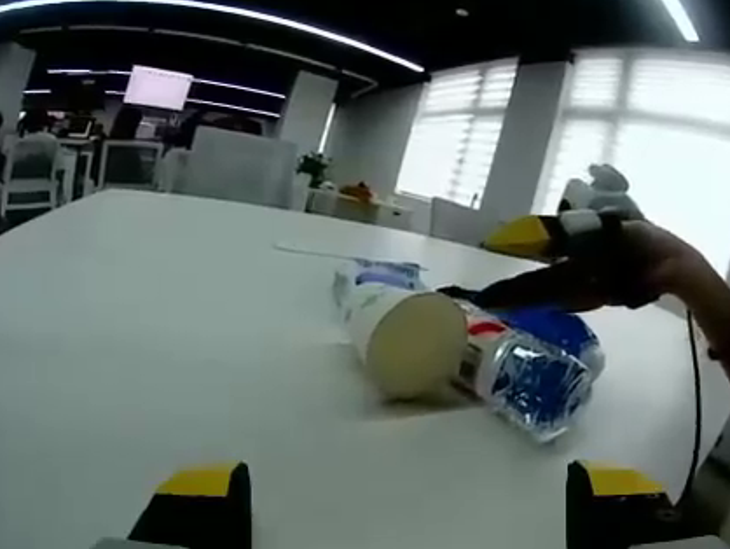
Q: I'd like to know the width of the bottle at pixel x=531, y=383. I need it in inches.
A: Somewhere near 2.2 in.
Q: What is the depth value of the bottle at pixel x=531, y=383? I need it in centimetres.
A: Roughly 23.2 cm.
